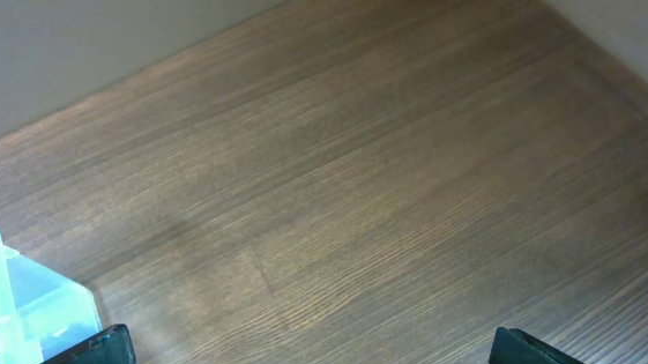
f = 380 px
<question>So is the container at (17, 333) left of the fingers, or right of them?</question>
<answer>Left</answer>
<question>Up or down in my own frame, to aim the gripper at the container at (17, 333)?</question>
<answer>Down</answer>
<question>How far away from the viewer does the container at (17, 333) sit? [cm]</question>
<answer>Roughly 22.8 cm</answer>
